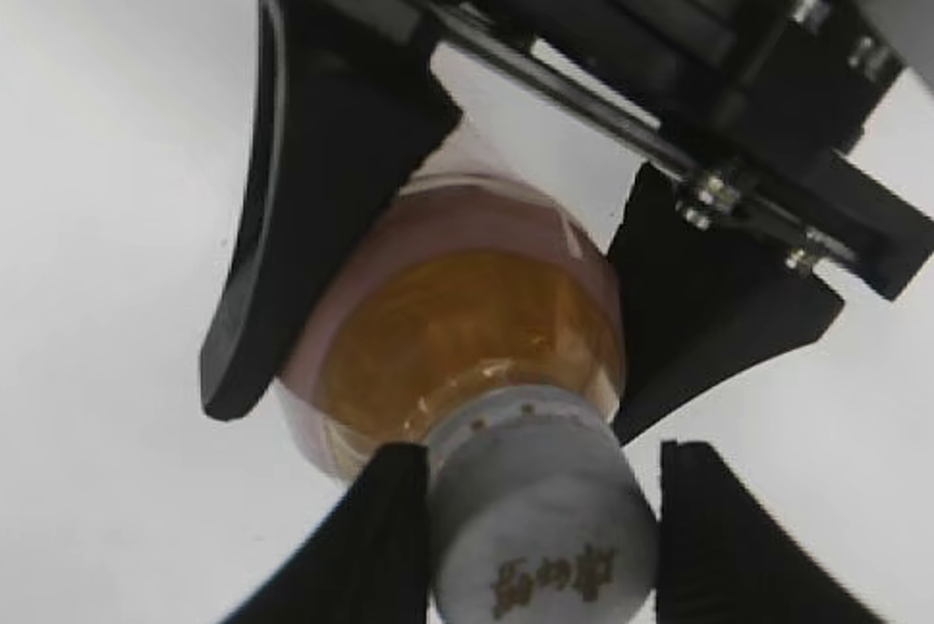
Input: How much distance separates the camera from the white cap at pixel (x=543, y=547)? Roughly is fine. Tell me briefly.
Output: 0.11 m.
